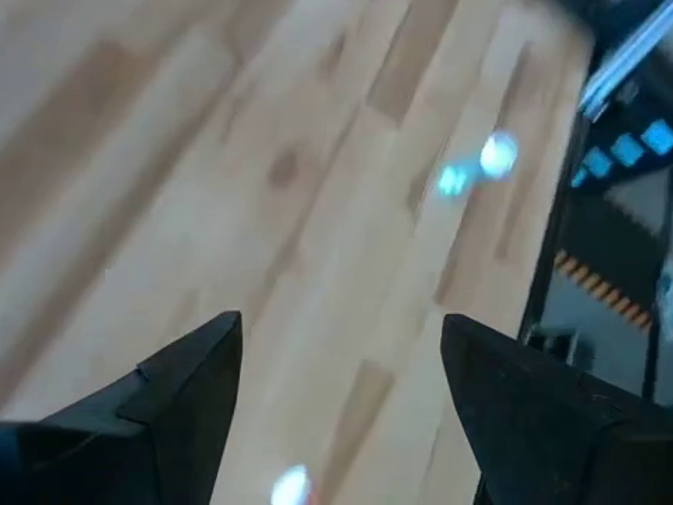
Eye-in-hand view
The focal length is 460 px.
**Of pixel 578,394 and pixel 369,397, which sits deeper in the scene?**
Pixel 369,397.

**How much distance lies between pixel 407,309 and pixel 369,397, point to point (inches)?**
3.0 in.

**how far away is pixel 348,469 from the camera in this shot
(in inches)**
12.2 in.

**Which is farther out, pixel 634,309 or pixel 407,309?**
Pixel 634,309.

